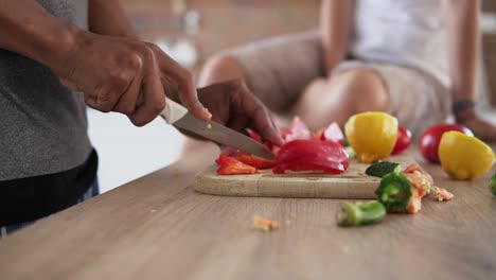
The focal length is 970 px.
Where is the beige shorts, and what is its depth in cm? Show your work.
Pixel: (305, 65)
Edge pixels: (229, 52), (449, 103)
Size in the image = sqrt((449 - 229)^2 + (103 - 52)^2) = 226 px
Actual size: about 48.4 cm
Distance = focal length * actual size / size in the image = 970 * 48.4 / 226 = 207.7 cm
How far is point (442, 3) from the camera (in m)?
2.160
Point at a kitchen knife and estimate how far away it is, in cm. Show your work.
Pixel: (212, 130)
Edge pixels: (163, 109), (275, 157)
Size in the image = sqrt((275 - 163)^2 + (157 - 109)^2) = 122 px
Actual size: about 16.0 cm
Distance = focal length * actual size / size in the image = 970 * 16.0 / 122 = 127.2 cm
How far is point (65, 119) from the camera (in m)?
1.309
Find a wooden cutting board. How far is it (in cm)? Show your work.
Pixel: (294, 184)
Edge pixels: (192, 186), (412, 162)
Size in the image = sqrt((412 - 192)^2 + (186 - 162)^2) = 221 px
Actual size: about 27.3 cm
Distance = focal length * actual size / size in the image = 970 * 27.3 / 221 = 119.8 cm
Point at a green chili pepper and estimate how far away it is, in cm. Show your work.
Pixel: (360, 213)
Edge pixels: (336, 216), (385, 210)
Size in the image = sqrt((385 - 336)^2 + (216 - 210)^2) = 49 px
Actual size: about 5.3 cm
Distance = focal length * actual size / size in the image = 970 * 5.3 / 49 = 104.9 cm
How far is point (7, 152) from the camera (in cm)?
122.6
